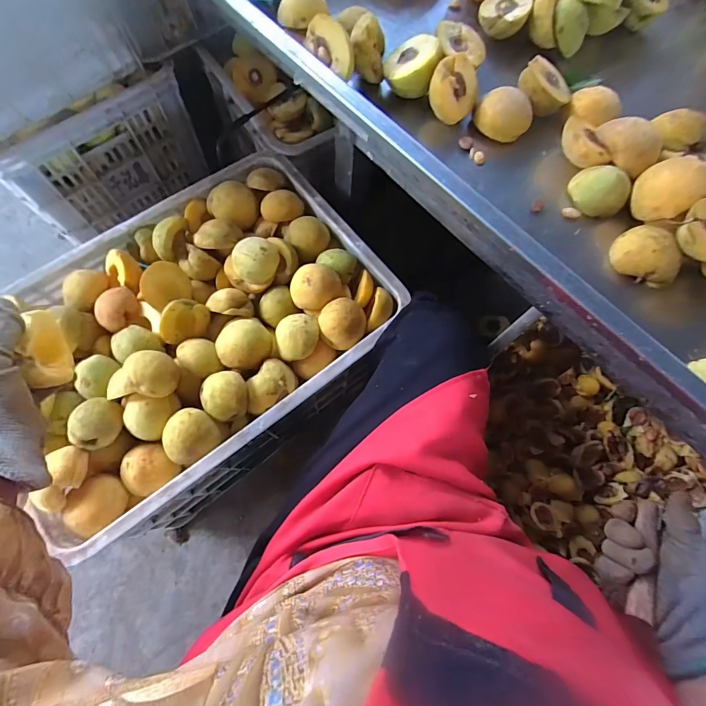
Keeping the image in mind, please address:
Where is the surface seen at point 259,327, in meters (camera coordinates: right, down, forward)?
(-0.124, -0.034, 0.499)

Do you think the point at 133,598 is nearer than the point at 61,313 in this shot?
No

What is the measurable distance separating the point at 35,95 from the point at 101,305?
1.144ft

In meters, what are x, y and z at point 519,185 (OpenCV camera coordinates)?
(0.193, -0.195, 0.437)

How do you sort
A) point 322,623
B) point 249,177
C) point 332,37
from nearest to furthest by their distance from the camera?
point 322,623
point 332,37
point 249,177

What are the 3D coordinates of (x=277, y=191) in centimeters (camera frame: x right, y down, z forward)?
(-11.3, -24.3, 56.4)

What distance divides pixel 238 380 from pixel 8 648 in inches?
11.57

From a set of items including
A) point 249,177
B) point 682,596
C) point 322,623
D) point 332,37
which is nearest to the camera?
point 322,623

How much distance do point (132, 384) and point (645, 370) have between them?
1.742 ft

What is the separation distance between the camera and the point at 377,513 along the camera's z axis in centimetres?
32.3

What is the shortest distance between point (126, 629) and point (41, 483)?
1.694 feet

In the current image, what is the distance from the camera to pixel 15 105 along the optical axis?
55.2 cm

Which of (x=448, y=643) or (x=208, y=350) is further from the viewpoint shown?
(x=208, y=350)

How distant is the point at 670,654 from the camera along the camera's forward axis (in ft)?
1.011

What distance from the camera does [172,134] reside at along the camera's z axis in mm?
746

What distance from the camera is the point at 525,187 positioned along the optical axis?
1.427 feet

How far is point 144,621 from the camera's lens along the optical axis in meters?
0.611

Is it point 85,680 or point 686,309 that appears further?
point 686,309

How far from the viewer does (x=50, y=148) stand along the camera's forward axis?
0.619m

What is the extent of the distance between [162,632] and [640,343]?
785 mm

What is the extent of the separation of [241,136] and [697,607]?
94.2cm

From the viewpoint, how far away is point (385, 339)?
48.3 centimetres

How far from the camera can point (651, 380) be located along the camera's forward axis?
1.125 feet
